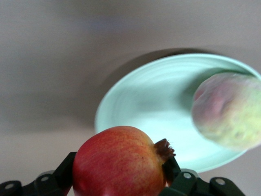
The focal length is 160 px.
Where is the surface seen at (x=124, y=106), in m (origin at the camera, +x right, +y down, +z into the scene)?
(-0.010, 0.010, 0.217)

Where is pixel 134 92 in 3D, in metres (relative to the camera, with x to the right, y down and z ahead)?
(0.004, -0.008, 0.205)

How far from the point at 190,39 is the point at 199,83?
5.7 cm

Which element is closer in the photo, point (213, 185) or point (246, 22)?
point (213, 185)

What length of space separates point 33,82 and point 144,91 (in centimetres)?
14.7

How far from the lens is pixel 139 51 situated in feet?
0.586

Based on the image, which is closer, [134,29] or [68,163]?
[68,163]

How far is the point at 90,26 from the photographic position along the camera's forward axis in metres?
0.165

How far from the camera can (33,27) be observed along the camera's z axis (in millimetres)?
167

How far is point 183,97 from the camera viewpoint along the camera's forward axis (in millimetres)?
211

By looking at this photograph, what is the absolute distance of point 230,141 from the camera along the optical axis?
0.148m

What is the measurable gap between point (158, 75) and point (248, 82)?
0.294 feet

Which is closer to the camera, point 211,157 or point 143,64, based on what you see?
point 143,64

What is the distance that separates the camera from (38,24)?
0.165 meters

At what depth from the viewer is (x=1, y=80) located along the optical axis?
0.208 meters

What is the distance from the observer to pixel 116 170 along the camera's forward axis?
111 mm

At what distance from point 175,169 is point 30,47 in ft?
0.645
